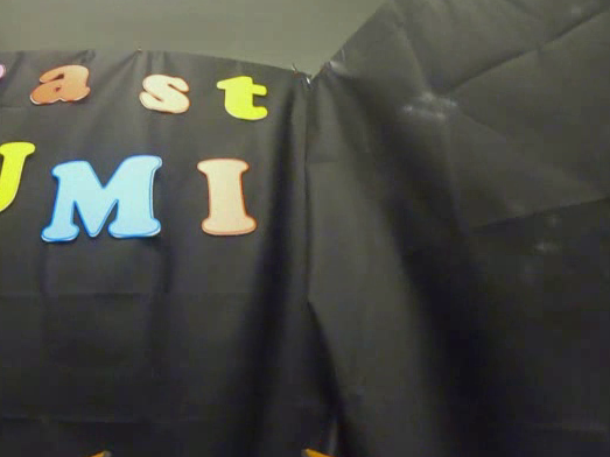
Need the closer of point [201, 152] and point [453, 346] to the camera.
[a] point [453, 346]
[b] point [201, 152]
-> a
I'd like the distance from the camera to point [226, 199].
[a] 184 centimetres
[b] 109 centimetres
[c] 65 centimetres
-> b
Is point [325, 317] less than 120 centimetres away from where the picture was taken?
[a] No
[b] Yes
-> b
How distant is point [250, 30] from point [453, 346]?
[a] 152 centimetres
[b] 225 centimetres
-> b
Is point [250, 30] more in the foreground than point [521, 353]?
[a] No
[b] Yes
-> a
